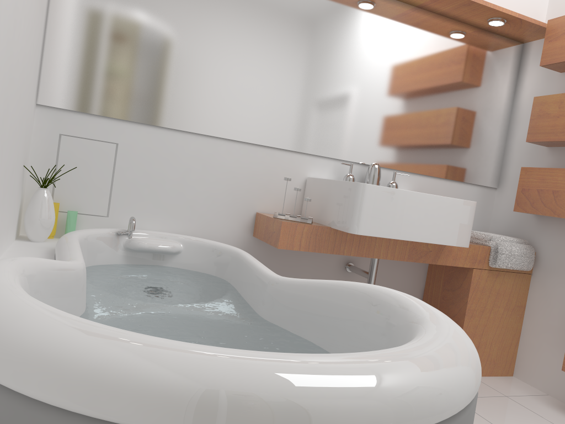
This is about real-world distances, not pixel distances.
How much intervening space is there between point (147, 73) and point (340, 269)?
1.40 meters

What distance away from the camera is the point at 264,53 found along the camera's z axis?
238 cm

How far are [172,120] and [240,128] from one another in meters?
0.33

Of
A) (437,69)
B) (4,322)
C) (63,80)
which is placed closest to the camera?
(4,322)

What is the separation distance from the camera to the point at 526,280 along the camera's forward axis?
2701 millimetres

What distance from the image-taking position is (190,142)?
90.6 inches

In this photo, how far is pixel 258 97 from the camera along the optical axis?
7.84 ft

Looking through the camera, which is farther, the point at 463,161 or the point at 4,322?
the point at 463,161

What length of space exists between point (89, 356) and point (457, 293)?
240 cm

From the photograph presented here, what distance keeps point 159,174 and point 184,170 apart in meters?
0.11

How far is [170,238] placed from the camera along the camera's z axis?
7.21 feet

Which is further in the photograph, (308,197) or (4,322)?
(308,197)

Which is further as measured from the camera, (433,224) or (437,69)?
(437,69)

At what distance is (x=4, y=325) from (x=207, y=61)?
73.3 inches

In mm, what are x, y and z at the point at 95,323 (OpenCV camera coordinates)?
(-244, 146, 638)

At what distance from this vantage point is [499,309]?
2.65 m

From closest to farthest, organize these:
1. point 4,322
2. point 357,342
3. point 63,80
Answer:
1. point 4,322
2. point 357,342
3. point 63,80

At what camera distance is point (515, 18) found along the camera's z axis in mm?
2607

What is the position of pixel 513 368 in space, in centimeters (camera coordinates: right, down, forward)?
(130, 88, 274)

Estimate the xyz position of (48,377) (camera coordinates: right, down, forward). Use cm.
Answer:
(-27, 19, 56)

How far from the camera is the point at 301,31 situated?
2435mm

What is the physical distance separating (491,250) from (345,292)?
1554 mm

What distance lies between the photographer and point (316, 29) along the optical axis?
2.46 metres
